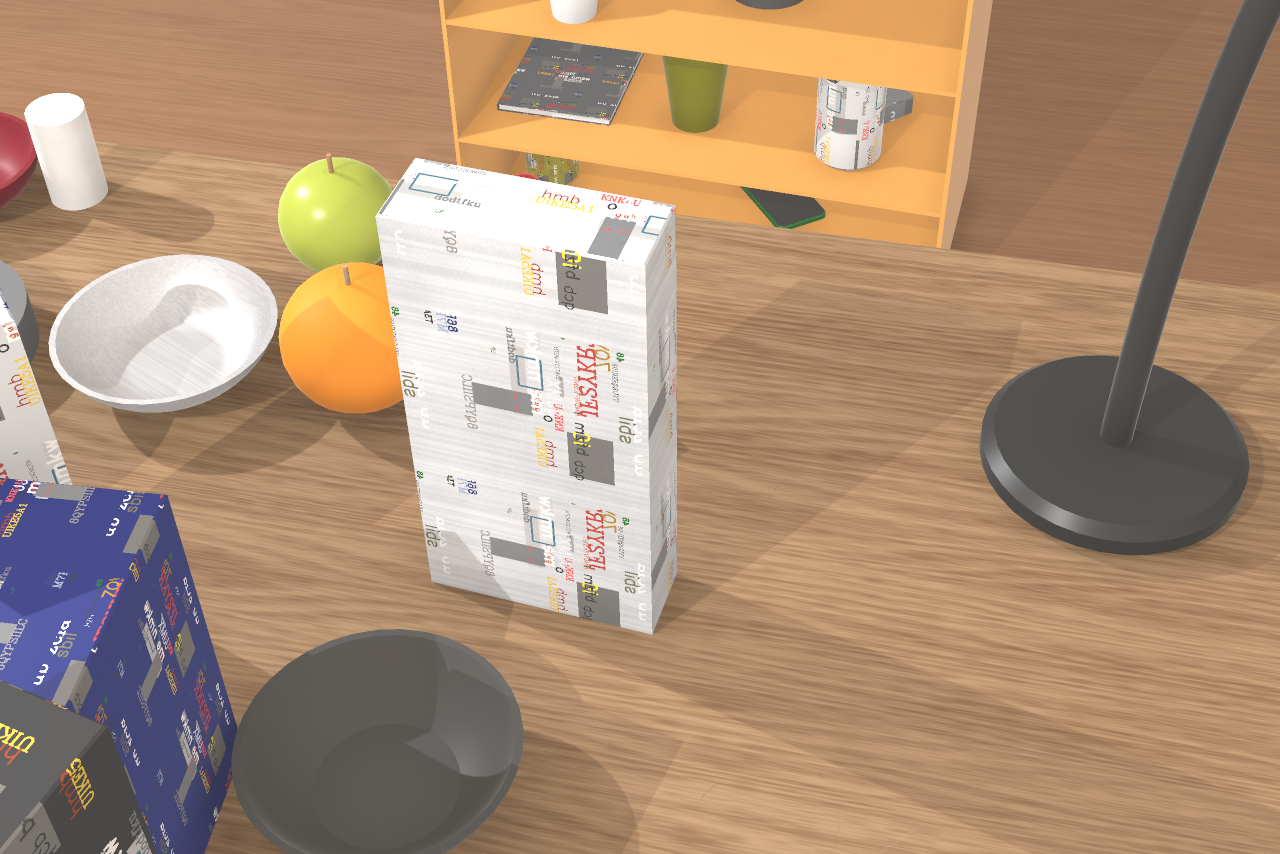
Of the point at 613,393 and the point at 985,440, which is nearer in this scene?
the point at 613,393

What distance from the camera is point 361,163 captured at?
87.5 cm

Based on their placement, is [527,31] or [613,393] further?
[527,31]

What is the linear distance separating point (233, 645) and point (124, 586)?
0.17 metres

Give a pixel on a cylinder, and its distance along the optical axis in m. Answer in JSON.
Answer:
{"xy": [66, 151], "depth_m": 0.909}

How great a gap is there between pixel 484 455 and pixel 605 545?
60mm

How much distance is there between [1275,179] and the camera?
2379 mm

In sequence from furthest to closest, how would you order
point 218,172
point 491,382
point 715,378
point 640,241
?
point 218,172 → point 715,378 → point 491,382 → point 640,241

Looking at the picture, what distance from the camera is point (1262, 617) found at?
2.382ft

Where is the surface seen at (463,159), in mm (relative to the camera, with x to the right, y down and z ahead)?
(-222, -336, 2217)

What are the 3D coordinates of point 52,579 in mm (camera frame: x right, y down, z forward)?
(-186, 48, 559)

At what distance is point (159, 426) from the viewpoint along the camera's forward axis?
2.681 feet

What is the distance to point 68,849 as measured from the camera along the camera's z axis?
458 millimetres

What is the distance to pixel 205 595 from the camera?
0.74 m

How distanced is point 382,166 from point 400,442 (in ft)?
5.53

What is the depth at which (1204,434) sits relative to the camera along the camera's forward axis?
0.78 metres

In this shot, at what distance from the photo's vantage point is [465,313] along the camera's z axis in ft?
2.06

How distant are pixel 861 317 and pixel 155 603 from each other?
1.322 feet
